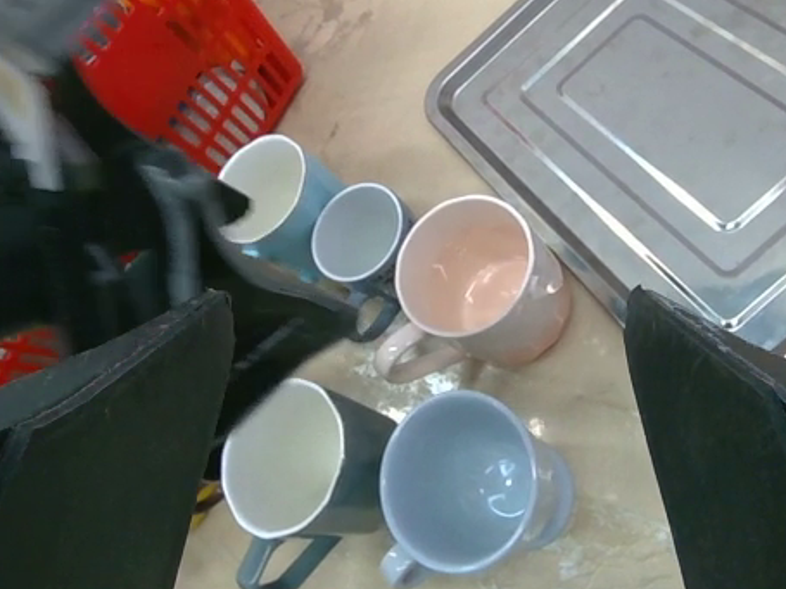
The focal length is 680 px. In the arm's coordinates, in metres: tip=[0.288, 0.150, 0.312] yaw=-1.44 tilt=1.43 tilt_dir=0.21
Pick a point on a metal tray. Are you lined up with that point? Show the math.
Metal tray: at (731, 135)
Where the gripper would land if it went straight down: (677, 495)
Gap right in the picture ≈ 0.073 m
Gap up in the picture ≈ 0.213 m
Picture right, in the arm's axes = (cos(yaw), sin(yaw)) = (cos(-1.44), sin(-1.44)) = (0.130, -0.991)
Picture up, in the arm's axes = (-sin(yaw), cos(yaw)) = (0.991, 0.130)
Move = gap right × picture right + gap up × picture up = 0.073 × (0.130, -0.991) + 0.213 × (0.991, 0.130) = (0.221, -0.045) m
Goal = tip + move = (0.288, 0.150) + (0.221, -0.045) = (0.509, 0.105) m
Length of the move = √(0.221² + (-0.045)²) = 0.226 m
Lined up (within 0.02 m)? 0.226 ≥ 0.02, so no
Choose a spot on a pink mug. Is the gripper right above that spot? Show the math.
Pink mug: at (481, 287)
Where the gripper would land if it went straight down: (677, 495)
Gap right in the picture ≈ -0.108 m
Gap up in the picture ≈ 0.145 m
Picture right, in the arm's axes = (cos(yaw), sin(yaw)) = (cos(-1.44), sin(-1.44)) = (0.130, -0.991)
Picture up, in the arm's axes = (-sin(yaw), cos(yaw)) = (0.991, 0.130)
Move = gap right × picture right + gap up × picture up = -0.108 × (0.130, -0.991) + 0.145 × (0.991, 0.130) = (0.130, 0.126) m
Goal = tip + move = (0.288, 0.150) + (0.130, 0.126) = (0.418, 0.276) m
Length of the move = √(0.130² + 0.126²) = 0.181 m
Lined up (within 0.02 m)? 0.181 ≥ 0.02, so no
